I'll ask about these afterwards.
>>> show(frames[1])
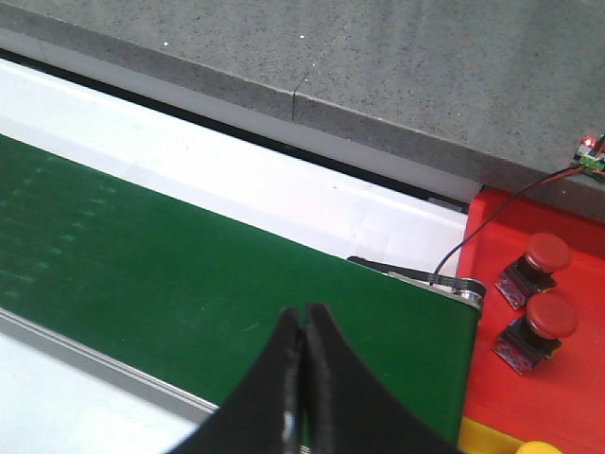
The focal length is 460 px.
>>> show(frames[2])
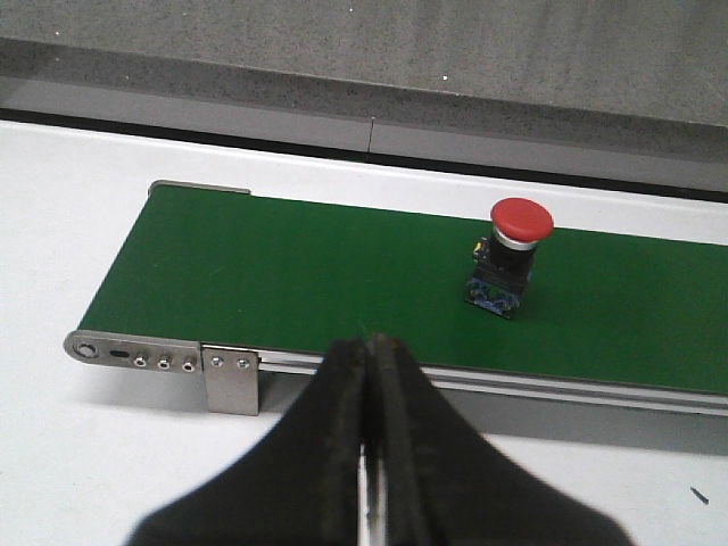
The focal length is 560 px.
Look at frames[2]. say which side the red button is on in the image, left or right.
right
